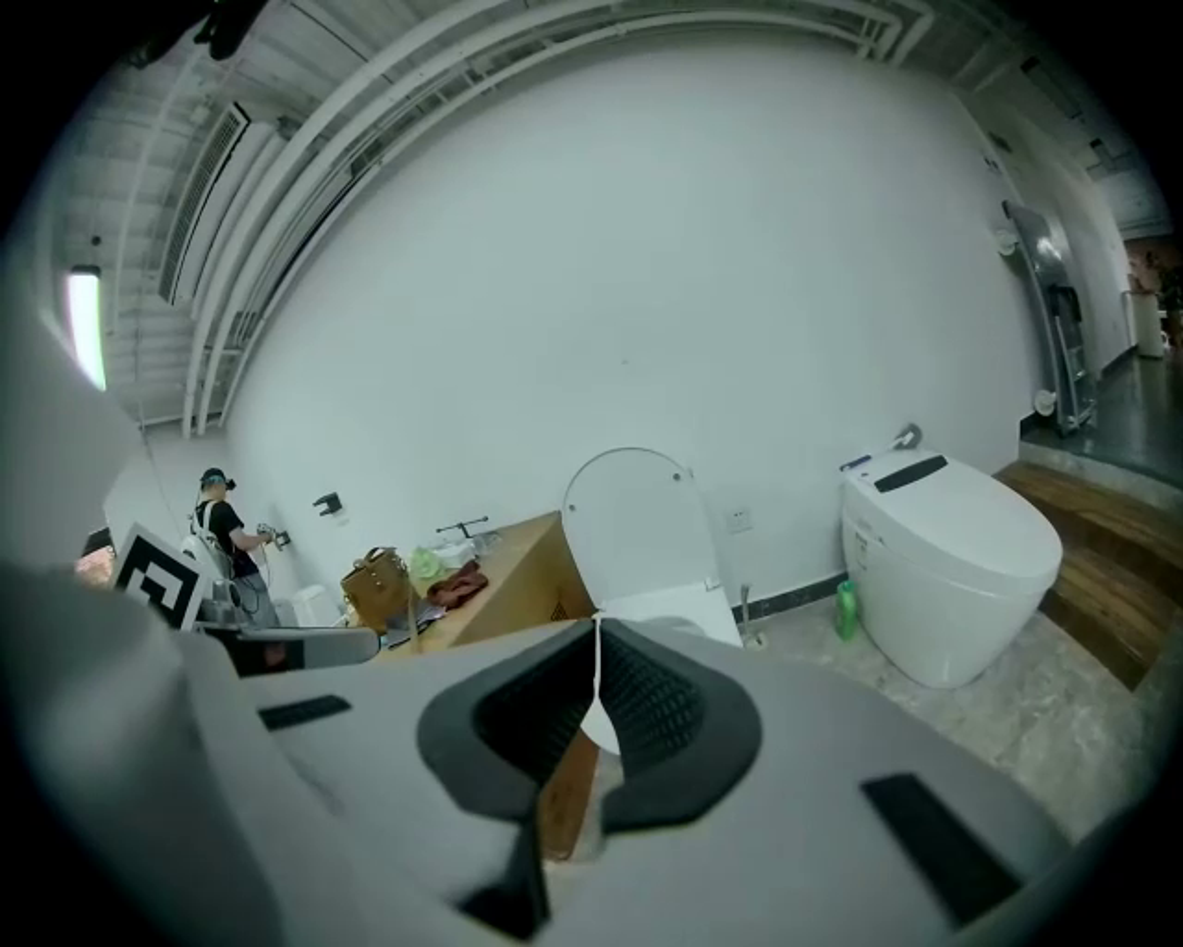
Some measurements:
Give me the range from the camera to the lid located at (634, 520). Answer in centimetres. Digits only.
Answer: 68.5
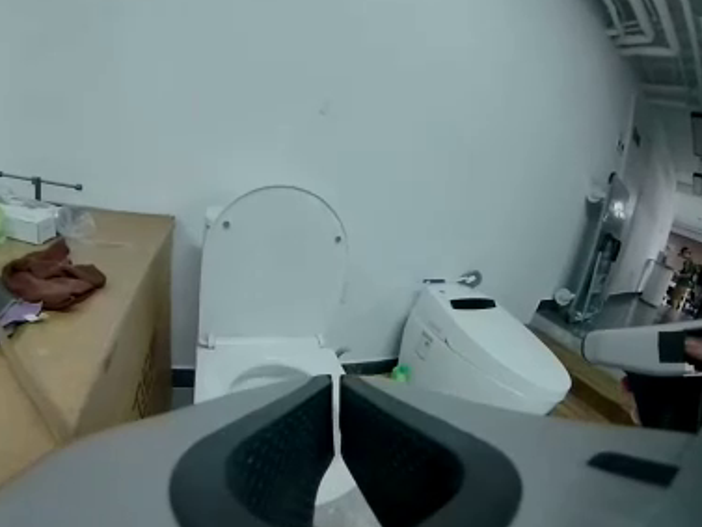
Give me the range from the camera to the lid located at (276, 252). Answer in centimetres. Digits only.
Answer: 65.4
